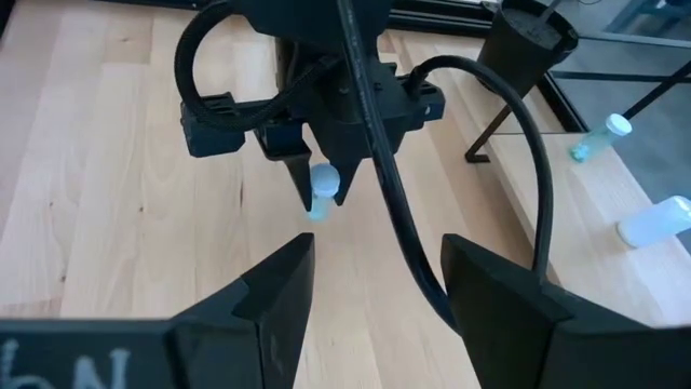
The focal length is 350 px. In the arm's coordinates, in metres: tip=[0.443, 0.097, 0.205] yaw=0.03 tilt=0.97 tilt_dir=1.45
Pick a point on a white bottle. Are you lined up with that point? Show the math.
White bottle: at (663, 220)
Where the gripper would land, going straight down: (303, 360)
Offset right in the image ~ 0.345 m
Offset up in the image ~ 0.127 m
Image right, in the arm's axes = (cos(yaw), sin(yaw)) = (cos(0.03), sin(0.03)) = (1.000, 0.030)
Image up, in the arm's axes = (-sin(yaw), cos(yaw)) = (-0.030, 1.000)
Move = offset right * image right + offset up * image up = 0.345 * (1.000, 0.030) + 0.127 * (-0.030, 1.000) = (0.341, 0.137) m
Target = tip + move = (0.443, 0.097) + (0.341, 0.137) = (0.784, 0.234) m
Length of the move = sqrt(0.341**2 + 0.137**2) = 0.367 m
Lined up (within 0.02 m)? 0.367 >= 0.02, so no
